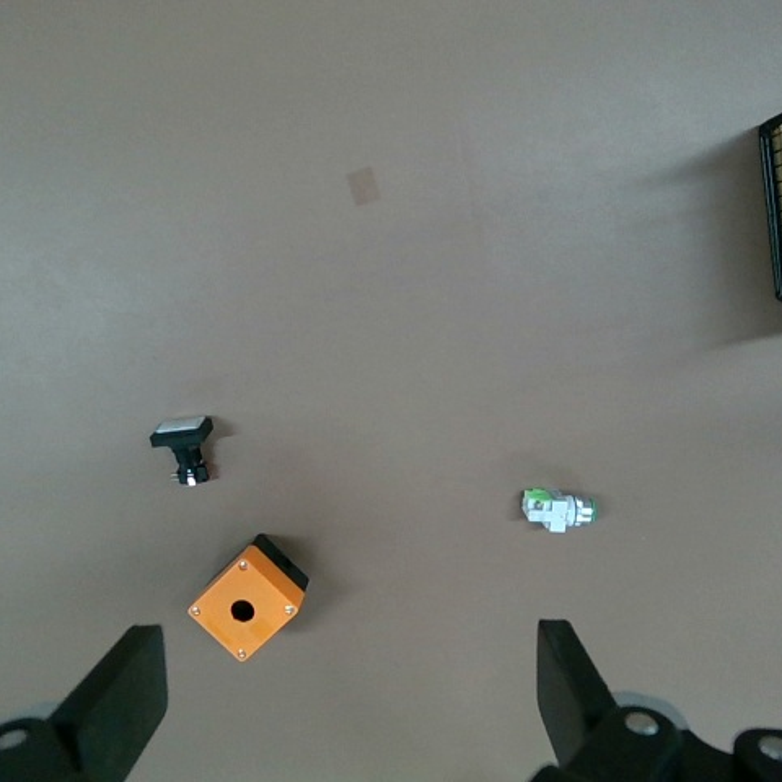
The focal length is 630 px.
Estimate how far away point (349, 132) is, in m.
0.55
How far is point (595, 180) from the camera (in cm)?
55.6
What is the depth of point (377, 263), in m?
0.57
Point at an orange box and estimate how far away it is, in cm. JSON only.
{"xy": [253, 598], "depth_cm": 56.8}
